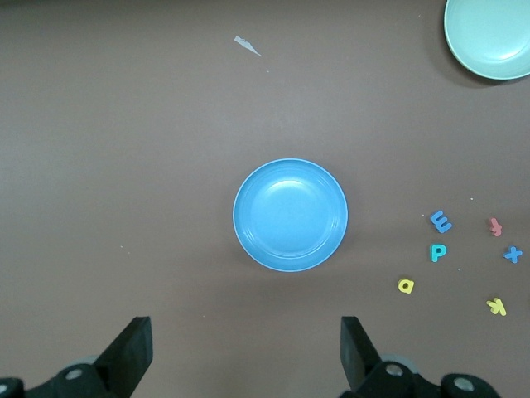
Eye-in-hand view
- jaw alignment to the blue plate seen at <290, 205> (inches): right: 2.0, up: 0.9
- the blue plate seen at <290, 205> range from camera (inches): 22.4
